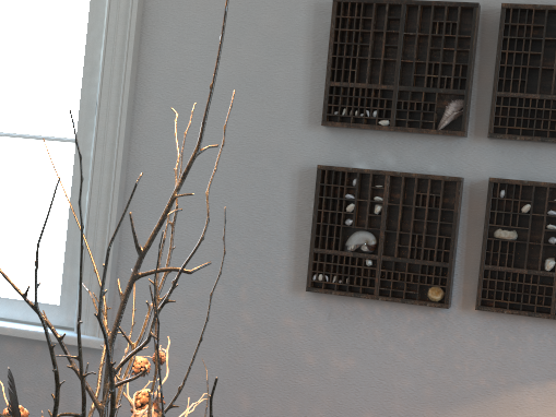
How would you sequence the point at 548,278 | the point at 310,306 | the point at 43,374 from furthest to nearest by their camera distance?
1. the point at 43,374
2. the point at 310,306
3. the point at 548,278

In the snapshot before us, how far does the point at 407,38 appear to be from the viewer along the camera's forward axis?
3.13 m

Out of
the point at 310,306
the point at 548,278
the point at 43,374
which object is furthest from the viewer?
the point at 43,374

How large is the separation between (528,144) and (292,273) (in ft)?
2.85

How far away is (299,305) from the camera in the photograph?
321 centimetres

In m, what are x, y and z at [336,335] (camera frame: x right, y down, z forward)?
(0.19, 0.42, 3.17)

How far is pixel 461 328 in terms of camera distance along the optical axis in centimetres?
305

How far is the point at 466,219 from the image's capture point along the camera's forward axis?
306 centimetres

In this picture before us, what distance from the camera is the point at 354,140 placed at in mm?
3183

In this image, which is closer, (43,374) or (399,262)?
(399,262)

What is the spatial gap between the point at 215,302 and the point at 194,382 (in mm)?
284

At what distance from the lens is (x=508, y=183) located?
9.77 feet

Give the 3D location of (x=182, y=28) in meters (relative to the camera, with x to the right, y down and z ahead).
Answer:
(-0.33, -0.62, 3.38)

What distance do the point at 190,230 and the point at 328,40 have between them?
0.79 meters

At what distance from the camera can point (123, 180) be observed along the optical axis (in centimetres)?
341

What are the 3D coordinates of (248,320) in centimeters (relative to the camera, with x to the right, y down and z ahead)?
(-10, 38, 326)

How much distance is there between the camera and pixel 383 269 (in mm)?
3102

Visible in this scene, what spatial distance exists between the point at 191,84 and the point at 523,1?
113cm

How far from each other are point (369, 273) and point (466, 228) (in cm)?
34

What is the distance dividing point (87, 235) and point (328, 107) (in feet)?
3.19

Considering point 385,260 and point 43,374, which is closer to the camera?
point 385,260

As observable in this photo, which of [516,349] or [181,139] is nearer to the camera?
[516,349]

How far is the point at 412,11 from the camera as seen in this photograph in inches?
123
